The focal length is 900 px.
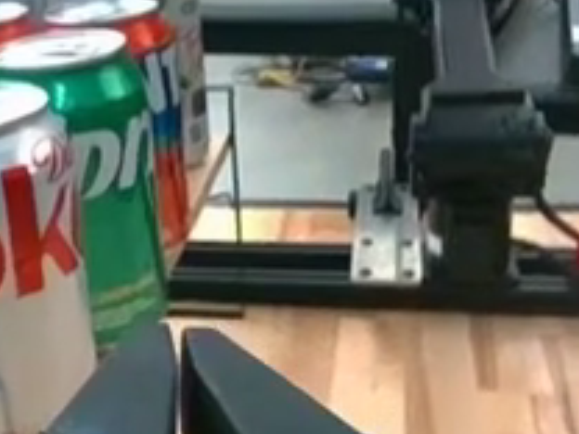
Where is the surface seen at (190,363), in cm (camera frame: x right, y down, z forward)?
(-1.0, 1.5, 9.3)

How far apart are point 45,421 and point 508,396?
377 millimetres

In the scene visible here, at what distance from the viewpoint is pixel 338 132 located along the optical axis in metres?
3.50

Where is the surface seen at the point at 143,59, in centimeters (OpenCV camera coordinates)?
(-6.5, -7.0, 39.5)

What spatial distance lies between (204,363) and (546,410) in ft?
1.71

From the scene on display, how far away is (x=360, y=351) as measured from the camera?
63.7 cm

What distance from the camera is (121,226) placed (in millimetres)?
339

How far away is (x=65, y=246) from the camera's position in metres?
0.27

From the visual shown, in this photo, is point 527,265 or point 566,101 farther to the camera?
point 566,101

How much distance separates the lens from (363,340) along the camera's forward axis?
652mm

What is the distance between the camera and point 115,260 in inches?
13.43

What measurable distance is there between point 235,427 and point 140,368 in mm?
15

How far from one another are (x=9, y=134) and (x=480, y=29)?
1.478 ft

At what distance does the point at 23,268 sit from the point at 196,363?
0.18 metres

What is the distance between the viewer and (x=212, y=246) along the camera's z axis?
0.75m

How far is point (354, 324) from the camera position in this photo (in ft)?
2.20

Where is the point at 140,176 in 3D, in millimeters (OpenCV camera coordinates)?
(-58, -16, 344)

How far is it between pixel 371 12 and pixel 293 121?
2.65m

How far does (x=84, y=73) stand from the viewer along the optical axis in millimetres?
318
